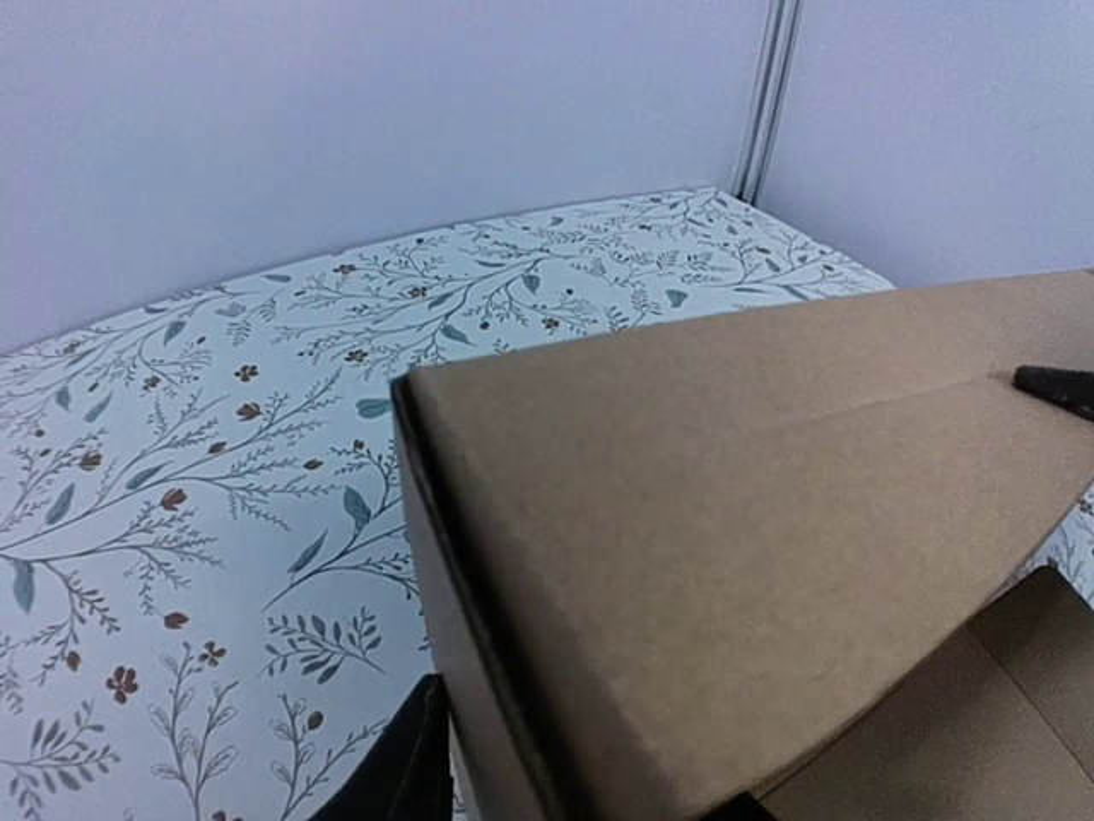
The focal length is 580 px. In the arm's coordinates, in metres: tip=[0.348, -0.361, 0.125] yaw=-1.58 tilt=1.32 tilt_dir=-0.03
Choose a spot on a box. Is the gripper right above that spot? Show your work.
Box: pixel (711, 543)
Where the gripper would land: (543, 703)
Error right in the image ≈ 0.007 m
Error up in the image ≈ -0.010 m (measured parallel to the ground, though from here the point appears above the landing spot)
Image right, in the arm's axes = (cos(yaw), sin(yaw)) = (cos(-1.58), sin(-1.58)) = (-0.009, -1.000)
Image up, in the arm's axes = (-sin(yaw), cos(yaw)) = (1.000, -0.009)
Move = error right * image right + error up * image up = 0.007 * (-0.009, -1.000) + (-0.010) * (1.000, -0.009) = (-0.010, -0.007) m
New position = tip + move = (0.348, -0.361) + (-0.010, -0.007) = (0.338, -0.368) m
Distance to move = sqrt((-0.010)^2 + (-0.007)^2) = 0.012 m
Lined up (within 0.02 m)? 0.012 < 0.02, so yes
